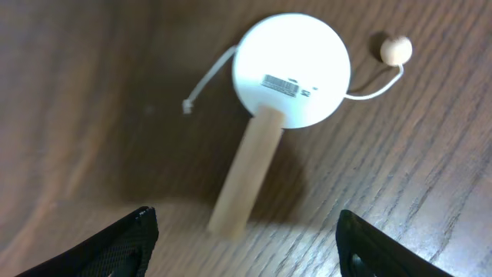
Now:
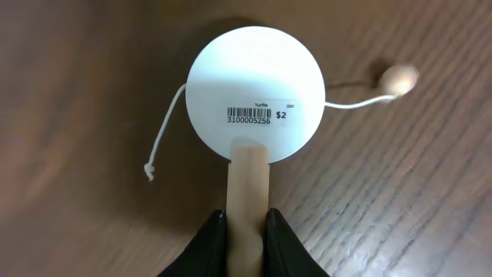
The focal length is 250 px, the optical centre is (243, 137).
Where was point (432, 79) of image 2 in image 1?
[431, 31]
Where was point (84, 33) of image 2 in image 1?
[105, 32]
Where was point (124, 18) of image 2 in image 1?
[138, 13]
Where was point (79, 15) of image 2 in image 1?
[99, 16]
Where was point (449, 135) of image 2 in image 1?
[454, 83]
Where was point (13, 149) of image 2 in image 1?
[53, 143]
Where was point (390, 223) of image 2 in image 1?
[406, 173]
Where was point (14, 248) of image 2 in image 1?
[63, 232]
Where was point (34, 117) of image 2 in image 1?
[69, 112]
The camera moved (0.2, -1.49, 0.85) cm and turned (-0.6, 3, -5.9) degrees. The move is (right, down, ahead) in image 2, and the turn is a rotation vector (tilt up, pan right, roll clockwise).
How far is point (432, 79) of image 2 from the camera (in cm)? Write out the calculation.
In image 1: (431, 31)
Lens distortion: small
Corrected for the turn = (431, 31) rotated by (0.6, -3, 5.9) degrees = (421, 51)
Shift in y = 51 − 79 = -28 px
Pixels from centre = 51 − 137 = -86 px
Depth = (focal length × move down − pixels from centre × move ahead) ÷ shift = (250 × (-1.49) − (-86) × 0.85) ÷ (-28) = (-372.5 − (-73.1)) ÷ (-28) = -299.4 ÷ (-28) = 10.7 cm
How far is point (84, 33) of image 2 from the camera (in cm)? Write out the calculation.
In image 1: (105, 32)
Lens distortion: small
Corrected for the turn = (105, 32) rotated by (0.6, -3, 5.9) degrees = (99, 11)
Shift in y = 11 − 33 = -22 px
Pixels from centre = 11 − 137 = -126 px
Depth = (focal length × move down − pixels from centre × move ahead) ÷ shift = (250 × (-1.49) − (-126) × 0.85) ÷ (-22) = (-372.5 − (-107.1)) ÷ (-22) = -265.4 ÷ (-22) = 12.1 cm
